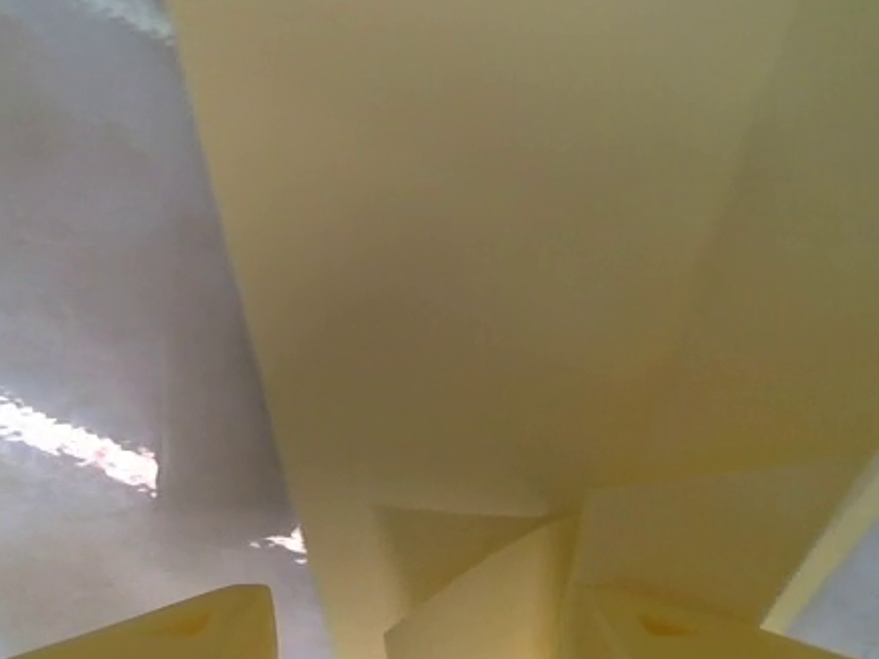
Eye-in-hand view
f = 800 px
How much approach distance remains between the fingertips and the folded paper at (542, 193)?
3 cm
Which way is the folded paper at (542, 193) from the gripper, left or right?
Right
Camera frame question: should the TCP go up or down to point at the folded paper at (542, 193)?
Up
